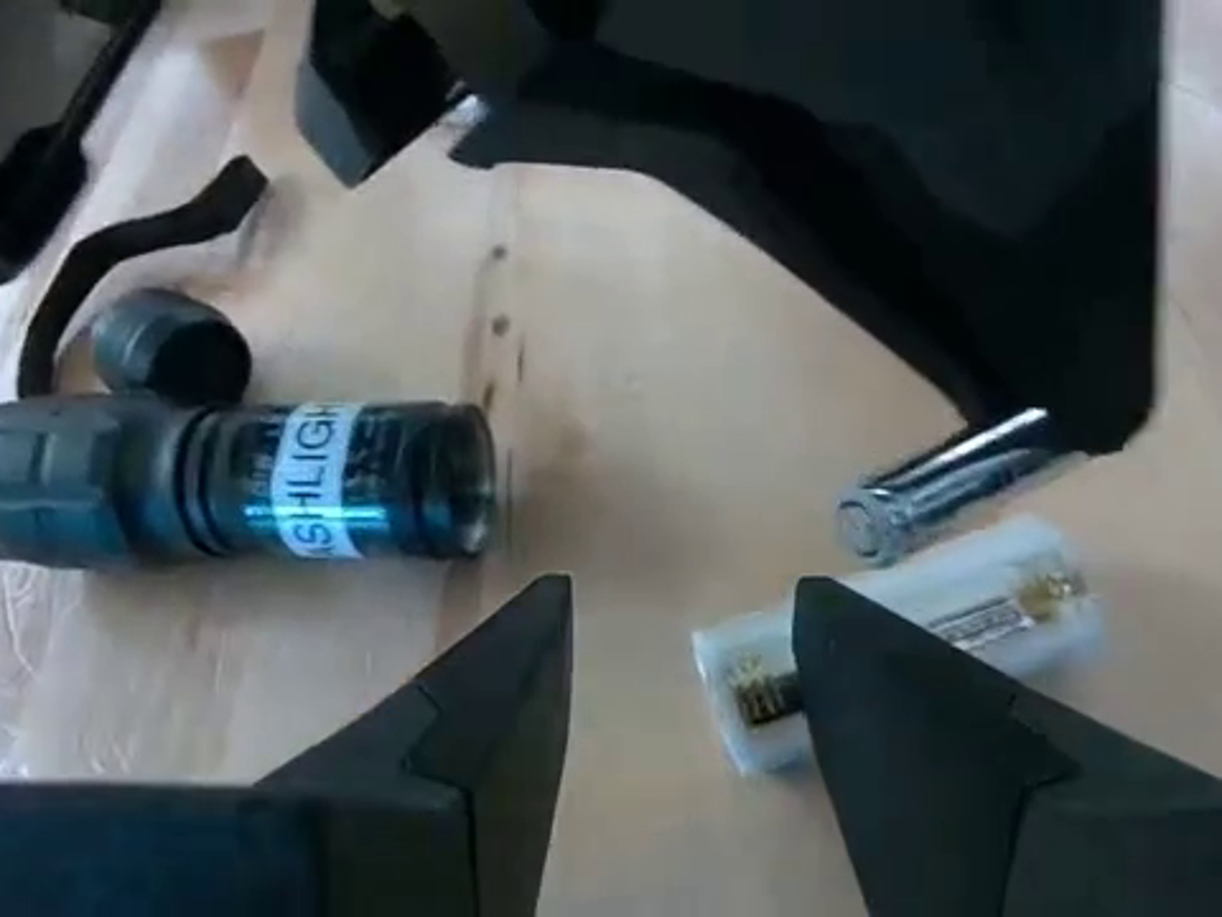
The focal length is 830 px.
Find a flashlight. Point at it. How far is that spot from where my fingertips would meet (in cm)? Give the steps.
Where the fingertips would meet: at (681, 609), depth ≈ 11.0 cm
Flashlight: at (217, 480), depth ≈ 14.1 cm
Ahead = object depth - fingertip depth = 14.1 - 11.0 = 3.1 cm
Right of the fingertips ≈ -7.6 cm
Down from the fingertips ≈ -1.6 cm
Distance = √(ahead² + right² + down²) = √(3.1² + (-7.6)² + (-1.6)²) = 8.4 cm
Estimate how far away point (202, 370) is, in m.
0.17
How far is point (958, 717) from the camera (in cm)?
6.7
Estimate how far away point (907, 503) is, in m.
0.09
